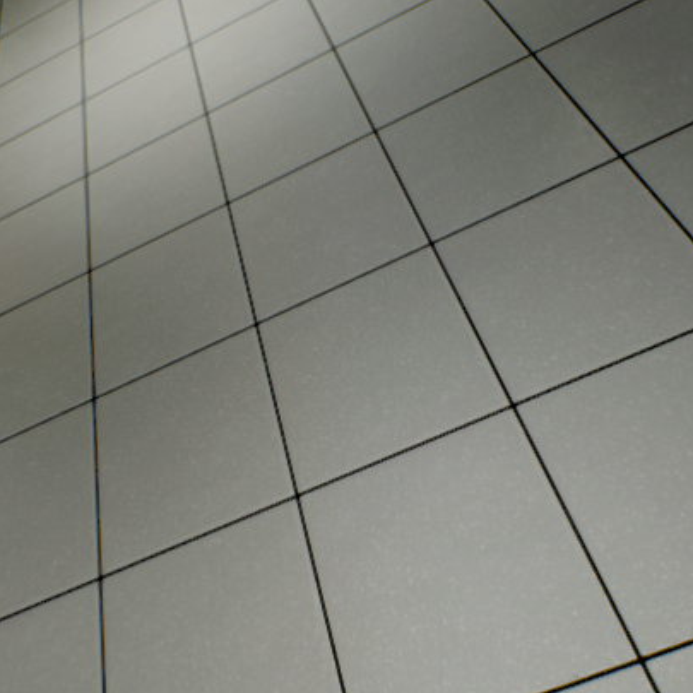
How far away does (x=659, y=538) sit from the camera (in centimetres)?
90

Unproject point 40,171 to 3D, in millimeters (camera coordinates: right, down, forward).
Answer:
(-1173, -660, 2267)

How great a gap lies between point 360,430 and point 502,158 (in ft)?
2.72

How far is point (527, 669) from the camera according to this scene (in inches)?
34.0

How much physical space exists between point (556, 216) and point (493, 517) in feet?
2.44

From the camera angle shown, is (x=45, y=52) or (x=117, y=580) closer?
(x=117, y=580)

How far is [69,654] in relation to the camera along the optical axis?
3.85 feet

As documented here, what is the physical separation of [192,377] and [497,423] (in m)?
0.80

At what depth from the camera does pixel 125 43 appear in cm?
258

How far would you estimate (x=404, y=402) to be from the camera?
1204mm

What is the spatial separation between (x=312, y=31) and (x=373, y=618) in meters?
2.00

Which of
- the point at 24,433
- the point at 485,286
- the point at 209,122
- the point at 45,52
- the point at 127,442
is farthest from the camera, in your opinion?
the point at 45,52

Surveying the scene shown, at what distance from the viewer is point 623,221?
1.25 metres

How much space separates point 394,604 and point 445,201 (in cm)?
100

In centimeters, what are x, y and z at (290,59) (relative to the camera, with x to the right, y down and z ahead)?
(-19, -101, 207)

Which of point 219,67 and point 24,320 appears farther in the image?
point 219,67

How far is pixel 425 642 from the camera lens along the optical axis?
3.08 feet

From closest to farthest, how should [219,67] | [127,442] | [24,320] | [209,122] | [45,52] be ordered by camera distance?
1. [127,442]
2. [24,320]
3. [209,122]
4. [219,67]
5. [45,52]

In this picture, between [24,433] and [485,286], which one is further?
[24,433]

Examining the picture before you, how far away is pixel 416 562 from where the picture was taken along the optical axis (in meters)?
1.02

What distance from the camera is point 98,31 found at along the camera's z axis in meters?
2.73

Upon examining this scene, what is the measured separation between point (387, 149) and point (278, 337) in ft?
2.17

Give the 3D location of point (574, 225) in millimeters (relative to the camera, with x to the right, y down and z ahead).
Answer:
(540, -282, 1291)
